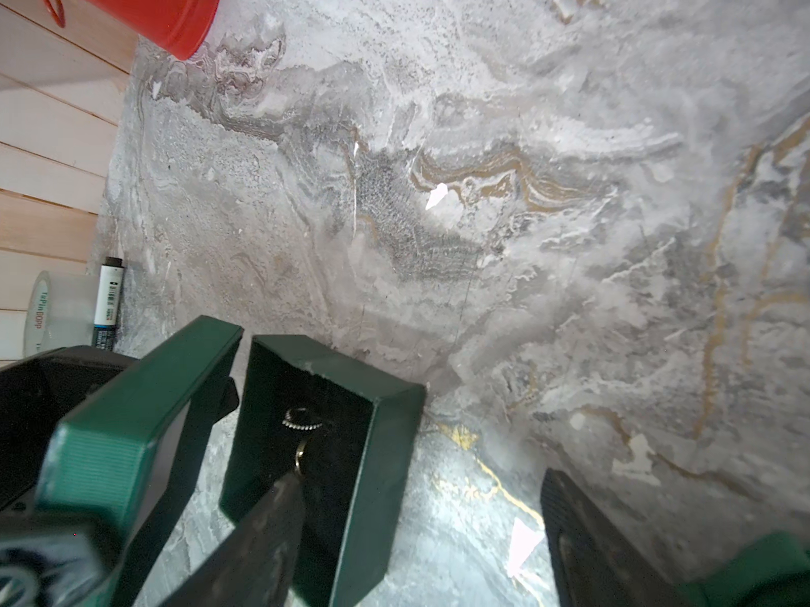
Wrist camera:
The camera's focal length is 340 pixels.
How long is a straight line from the fingertips to the marker at x=107, y=305? Tell me briefly.
The fingertips are 0.401 meters from the marker at x=107, y=305.
Left/right offset of the tape roll at x=55, y=309 with respect to the end effector? Tell me briefly.
0.370 meters to the left, approximately.
What is the lateral distance, with direction, from the gripper tips to the lift-off lid box at x=380, y=446? Tell me briefly.
0.018 meters to the left, more or less.
Moving forward 0.14 meters along where it's aimed, does the hand stay short of the tape roll at x=55, y=309?
Yes.
how far do the fingers have to go forward to get to the lift-off lid box at x=380, y=446
Tell me briefly.
Something like 0.026 meters.
